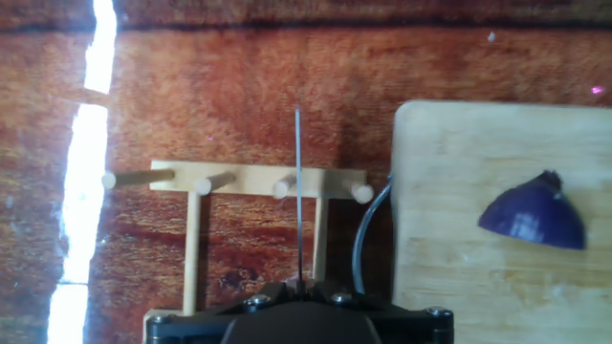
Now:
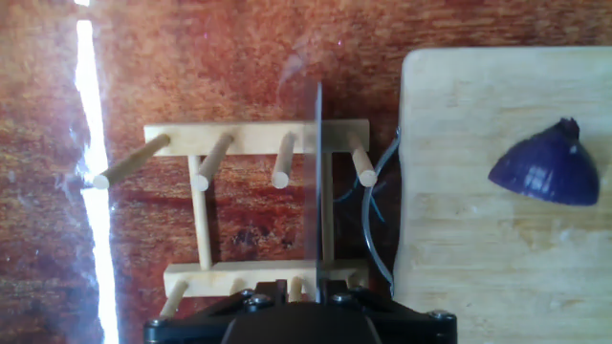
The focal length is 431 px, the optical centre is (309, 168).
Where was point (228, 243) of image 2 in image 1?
[214, 285]
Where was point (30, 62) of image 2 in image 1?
[53, 94]
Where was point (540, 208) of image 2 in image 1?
[531, 261]
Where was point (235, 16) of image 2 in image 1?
[247, 67]
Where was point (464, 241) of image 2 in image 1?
[457, 292]
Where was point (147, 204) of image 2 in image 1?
[139, 238]
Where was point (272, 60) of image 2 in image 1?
[276, 107]
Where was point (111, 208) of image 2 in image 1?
[101, 241]
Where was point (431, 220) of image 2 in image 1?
[424, 267]
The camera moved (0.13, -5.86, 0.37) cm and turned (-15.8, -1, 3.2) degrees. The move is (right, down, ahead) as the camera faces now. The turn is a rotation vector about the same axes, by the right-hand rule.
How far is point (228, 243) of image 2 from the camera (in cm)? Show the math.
Match in image 1: (214, 285)
Lens distortion: small
Without the rotation = (214, 285) rotated by (15.8, 1, -3.2) degrees = (228, 168)
Disparity in y = 168 − 243 = -75 px
Pixels from centre = 168 − 168 = 0 px
Depth = (focal length × move down − pixels from centre × move ahead) ÷ disparity = (431 × (-5.86) − 0 × 0.37) ÷ (-75) = (-2525.66 − 0) ÷ (-75) = -2525.66 ÷ (-75) = 33.7 cm
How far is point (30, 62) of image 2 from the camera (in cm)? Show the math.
Match in image 1: (53, 94)
Lens distortion: small
Without the rotation = (53, 94) rotated by (15.8, 1, -3.2) degrees = (34, -20)
Disparity in y = -20 − 62 = -82 px
Pixels from centre = -20 − 168 = -188 px
Depth = (focal length × move down − pixels from centre × move ahead) ÷ disparity = (431 × (-5.86) − (-188) × 0.37) ÷ (-82) = (-2525.66 − (-69.56)) ÷ (-82) = -2456.1 ÷ (-82) = 30.0 cm
